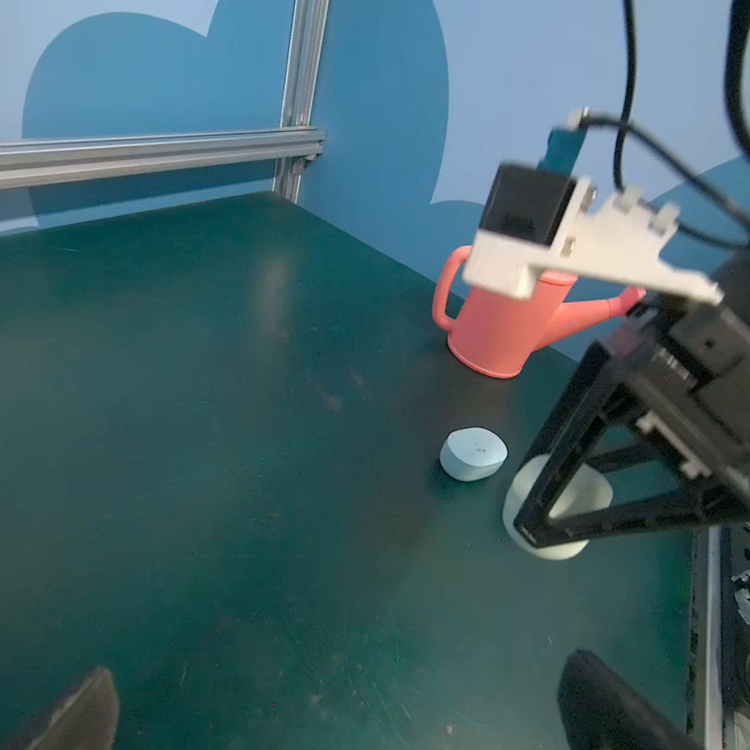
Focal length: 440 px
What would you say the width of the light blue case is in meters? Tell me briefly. Side to side, the width of the light blue case is about 0.058 m.
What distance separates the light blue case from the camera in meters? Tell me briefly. Looking through the camera, the light blue case is about 0.362 m away.
